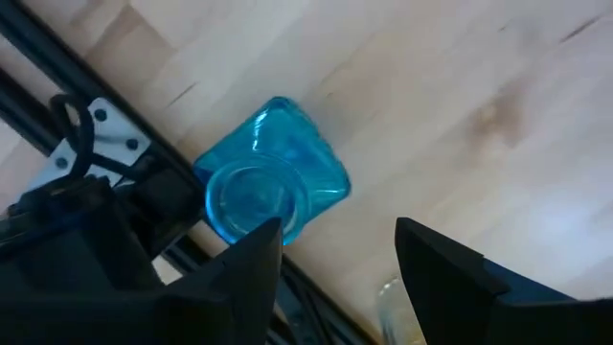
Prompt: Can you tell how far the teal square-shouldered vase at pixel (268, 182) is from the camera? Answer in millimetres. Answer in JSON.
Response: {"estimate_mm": 143}

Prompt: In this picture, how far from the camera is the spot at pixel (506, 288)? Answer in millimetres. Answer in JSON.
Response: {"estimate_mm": 60}

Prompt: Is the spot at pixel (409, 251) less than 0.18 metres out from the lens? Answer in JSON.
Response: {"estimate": true}

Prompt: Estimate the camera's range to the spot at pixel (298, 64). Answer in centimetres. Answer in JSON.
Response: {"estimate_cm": 23.0}

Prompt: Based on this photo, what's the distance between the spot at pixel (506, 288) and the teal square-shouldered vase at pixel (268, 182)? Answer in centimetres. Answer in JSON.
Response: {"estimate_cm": 10.2}

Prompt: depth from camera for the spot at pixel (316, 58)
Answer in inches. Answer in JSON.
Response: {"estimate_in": 9.0}

